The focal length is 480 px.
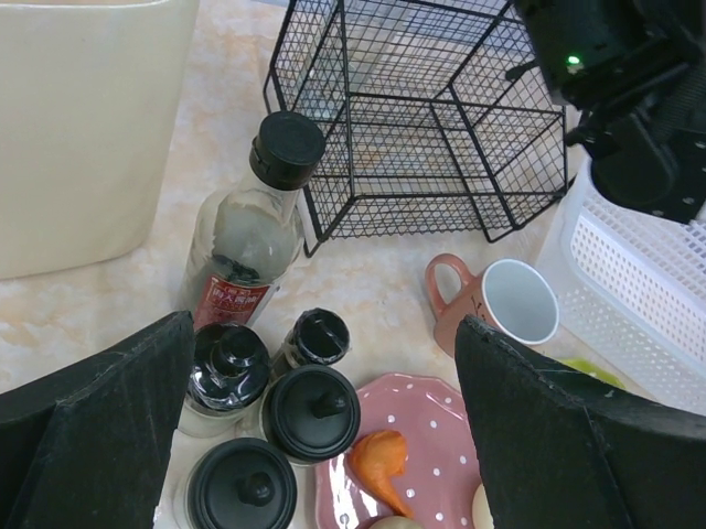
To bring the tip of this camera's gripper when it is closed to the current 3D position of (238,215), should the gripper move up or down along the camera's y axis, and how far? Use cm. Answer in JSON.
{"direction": "up", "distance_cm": 4.5}

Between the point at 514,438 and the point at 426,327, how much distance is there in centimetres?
40.4

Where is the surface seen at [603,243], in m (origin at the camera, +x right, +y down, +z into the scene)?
(0.347, -0.030, 0.685)

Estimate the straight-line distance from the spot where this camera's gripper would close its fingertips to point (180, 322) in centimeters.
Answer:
4.2

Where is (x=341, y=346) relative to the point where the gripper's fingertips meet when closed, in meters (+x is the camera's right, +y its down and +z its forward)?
(0.002, 0.038, 0.186)

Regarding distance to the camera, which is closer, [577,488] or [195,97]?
[577,488]

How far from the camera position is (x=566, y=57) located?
27.8cm

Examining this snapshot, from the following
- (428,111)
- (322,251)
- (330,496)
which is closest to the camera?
(330,496)

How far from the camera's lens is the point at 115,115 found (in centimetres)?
23.8

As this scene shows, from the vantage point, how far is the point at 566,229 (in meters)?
0.51

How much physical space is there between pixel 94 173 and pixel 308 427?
0.20 m

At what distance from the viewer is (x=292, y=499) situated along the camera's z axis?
11.05 inches

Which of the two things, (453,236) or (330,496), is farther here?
(453,236)

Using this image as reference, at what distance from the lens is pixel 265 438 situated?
1.011 ft

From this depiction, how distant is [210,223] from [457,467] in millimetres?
324

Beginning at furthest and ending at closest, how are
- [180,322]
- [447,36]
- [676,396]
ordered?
[447,36] > [676,396] > [180,322]

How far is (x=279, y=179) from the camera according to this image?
8.48 inches

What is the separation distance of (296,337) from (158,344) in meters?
0.21

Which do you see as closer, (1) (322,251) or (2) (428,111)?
(1) (322,251)

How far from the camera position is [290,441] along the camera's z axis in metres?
0.29

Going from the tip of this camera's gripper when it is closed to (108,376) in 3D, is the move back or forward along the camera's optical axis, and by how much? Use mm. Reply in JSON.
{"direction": "back", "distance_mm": 58}

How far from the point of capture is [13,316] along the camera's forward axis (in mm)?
351

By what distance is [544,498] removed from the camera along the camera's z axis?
0.09 metres

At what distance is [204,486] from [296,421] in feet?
0.21

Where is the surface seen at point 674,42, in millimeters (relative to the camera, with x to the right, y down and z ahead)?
(162, -113, 251)

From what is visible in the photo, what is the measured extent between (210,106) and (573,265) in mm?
418

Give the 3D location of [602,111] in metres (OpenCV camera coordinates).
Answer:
(0.143, -0.088, 0.282)
